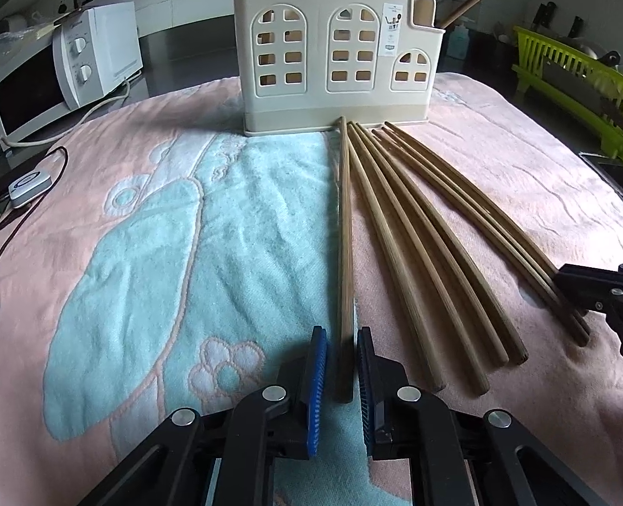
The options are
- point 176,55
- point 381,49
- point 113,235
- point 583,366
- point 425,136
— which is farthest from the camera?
point 176,55

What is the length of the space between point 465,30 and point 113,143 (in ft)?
3.35

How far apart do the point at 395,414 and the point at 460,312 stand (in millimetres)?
85

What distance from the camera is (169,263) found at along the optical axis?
0.525 feet

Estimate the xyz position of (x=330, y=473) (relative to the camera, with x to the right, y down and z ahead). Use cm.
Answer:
(0.5, 8.4, 9.1)

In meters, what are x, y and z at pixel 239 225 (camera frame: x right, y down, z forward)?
(-0.044, -0.017, 0.178)

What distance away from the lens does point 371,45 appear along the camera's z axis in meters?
0.21

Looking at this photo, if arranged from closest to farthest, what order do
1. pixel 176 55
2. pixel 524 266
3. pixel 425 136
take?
pixel 524 266, pixel 425 136, pixel 176 55

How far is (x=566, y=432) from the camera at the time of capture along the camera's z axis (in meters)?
0.08

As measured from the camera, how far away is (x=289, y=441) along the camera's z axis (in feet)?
0.20

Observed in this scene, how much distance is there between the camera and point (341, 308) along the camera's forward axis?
0.14m

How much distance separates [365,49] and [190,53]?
0.84 metres

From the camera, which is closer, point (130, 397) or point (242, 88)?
point (130, 397)

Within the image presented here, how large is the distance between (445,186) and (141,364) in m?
0.22

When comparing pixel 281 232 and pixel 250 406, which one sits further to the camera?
pixel 281 232

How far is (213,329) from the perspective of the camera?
0.438 feet

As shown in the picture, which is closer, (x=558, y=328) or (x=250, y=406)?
(x=250, y=406)

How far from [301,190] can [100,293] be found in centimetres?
14.8

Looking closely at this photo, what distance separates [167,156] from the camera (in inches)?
9.68

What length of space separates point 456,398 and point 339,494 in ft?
0.21

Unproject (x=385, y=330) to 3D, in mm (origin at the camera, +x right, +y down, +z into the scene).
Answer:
(34, 36, 132)

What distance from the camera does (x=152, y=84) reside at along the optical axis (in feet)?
1.71

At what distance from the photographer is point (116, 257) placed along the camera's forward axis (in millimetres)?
164
